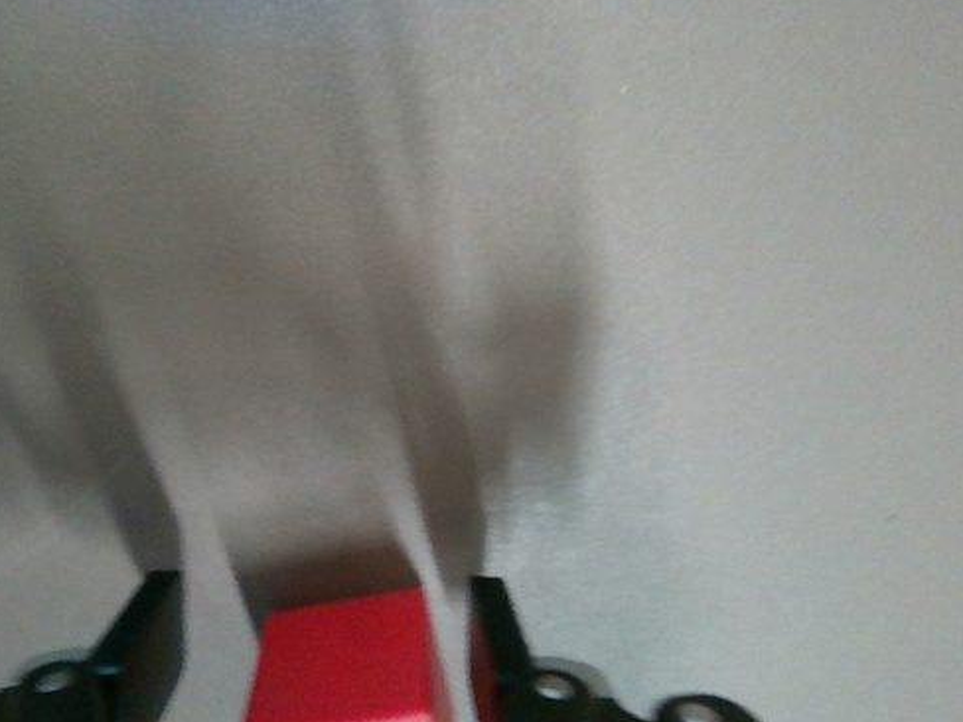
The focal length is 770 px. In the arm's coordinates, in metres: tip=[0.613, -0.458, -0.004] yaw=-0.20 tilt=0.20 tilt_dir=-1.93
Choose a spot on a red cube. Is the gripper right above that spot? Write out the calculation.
Red cube: pixel (350, 695)
Where the gripper would land: (325, 644)
Offset right in the picture: about 0.008 m
Offset up in the picture: about 0.014 m (measured parallel to the ground, though from here the point appears below the landing spot)
Picture right, in the arm's axes = (cos(yaw), sin(yaw)) = (cos(-0.20), sin(-0.20)) = (0.980, -0.199)
Picture up, in the arm's axes = (-sin(yaw), cos(yaw)) = (0.199, 0.980)
Move = offset right * picture right + offset up * picture up = 0.008 * (0.980, -0.199) + 0.014 * (0.199, 0.980) = (0.011, 0.012) m
Target = tip + move = (0.613, -0.458) + (0.011, 0.012) = (0.624, -0.446) m
Length of the move = sqrt(0.011^2 + 0.012^2) = 0.016 m
Lined up (within 0.02 m)? 0.016 < 0.02, so yes
